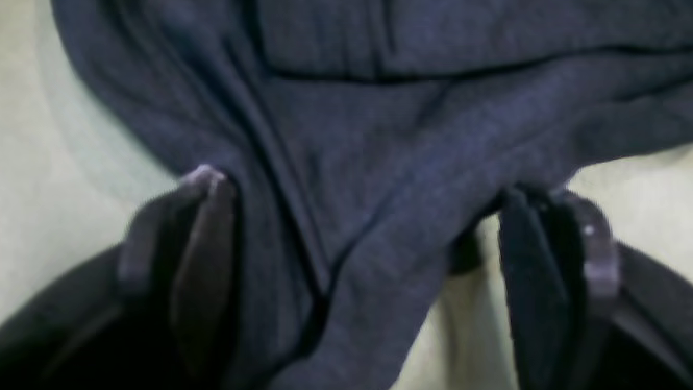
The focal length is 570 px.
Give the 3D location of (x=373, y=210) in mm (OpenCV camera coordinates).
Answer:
(6, 3, 118)

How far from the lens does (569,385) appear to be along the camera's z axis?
77mm

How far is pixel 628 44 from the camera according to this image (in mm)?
138

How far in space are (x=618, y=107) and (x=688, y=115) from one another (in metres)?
0.021

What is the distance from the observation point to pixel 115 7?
0.394 feet

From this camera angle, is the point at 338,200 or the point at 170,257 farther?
the point at 338,200

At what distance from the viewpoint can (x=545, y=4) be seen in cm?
13.6

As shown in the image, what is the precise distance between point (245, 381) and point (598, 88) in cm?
10.4

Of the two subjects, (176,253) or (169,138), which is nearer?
(176,253)

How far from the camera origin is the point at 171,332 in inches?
3.05

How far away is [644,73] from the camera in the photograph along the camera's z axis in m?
0.140

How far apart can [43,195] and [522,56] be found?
10.8cm

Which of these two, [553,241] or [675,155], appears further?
[675,155]

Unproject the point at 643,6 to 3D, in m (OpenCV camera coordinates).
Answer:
(0.073, -0.045, 0.140)

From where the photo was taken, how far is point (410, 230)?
0.113 meters

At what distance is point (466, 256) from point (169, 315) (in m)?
0.068

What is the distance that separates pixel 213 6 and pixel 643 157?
111 mm

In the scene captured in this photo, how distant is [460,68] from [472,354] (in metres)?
0.063

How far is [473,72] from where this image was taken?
132 mm

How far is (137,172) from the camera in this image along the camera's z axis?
4.56 inches

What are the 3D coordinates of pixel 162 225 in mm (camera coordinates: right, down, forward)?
(-26, 5, 81)
